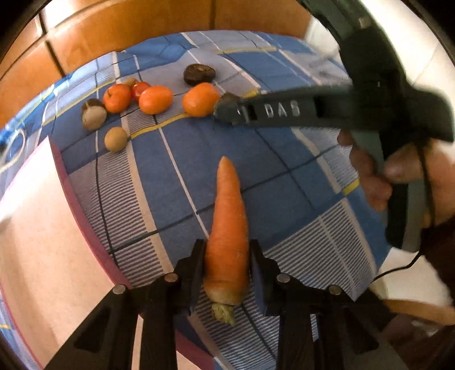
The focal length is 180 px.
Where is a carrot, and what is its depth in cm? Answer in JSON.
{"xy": [226, 280], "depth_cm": 9.4}
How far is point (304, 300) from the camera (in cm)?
6.1
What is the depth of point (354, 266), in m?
0.124
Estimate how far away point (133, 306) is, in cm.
6.3
